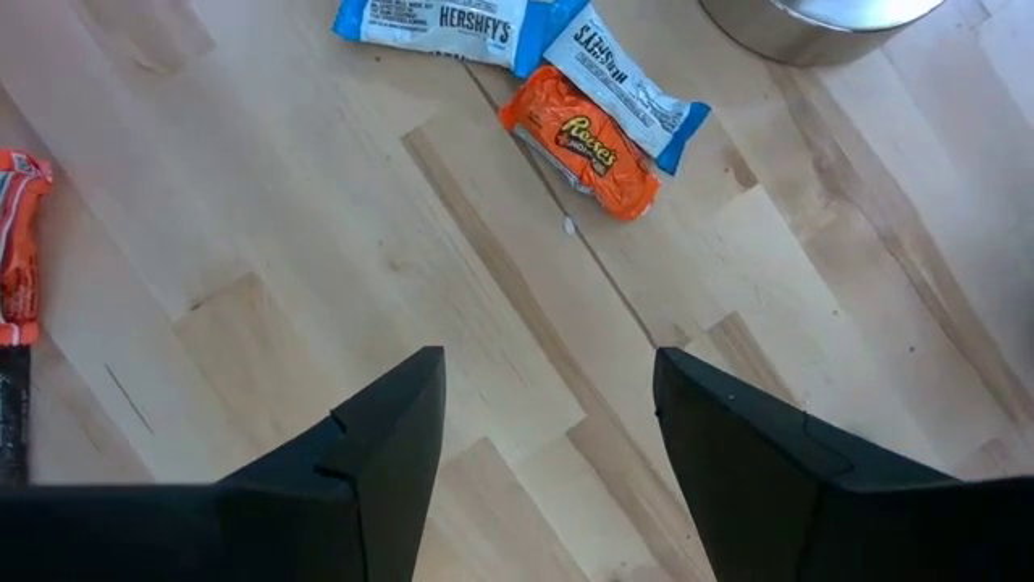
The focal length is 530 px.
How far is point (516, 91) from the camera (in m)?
0.234
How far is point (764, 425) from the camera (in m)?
0.071
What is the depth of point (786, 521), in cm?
6.5
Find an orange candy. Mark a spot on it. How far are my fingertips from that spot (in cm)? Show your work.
Where the fingertips would meet: at (565, 377), depth ≈ 10.9 cm
Orange candy: at (551, 115), depth ≈ 22.7 cm
Ahead = object depth − fingertip depth = 22.7 − 10.9 = 11.8 cm
Right of the fingertips ≈ 0.6 cm
Down from the fingertips ≈ -9.3 cm
Straight-line distance = √(ahead² + right² + down²) = √(11.8² + 0.6² + (-9.3)²) = 15.0 cm
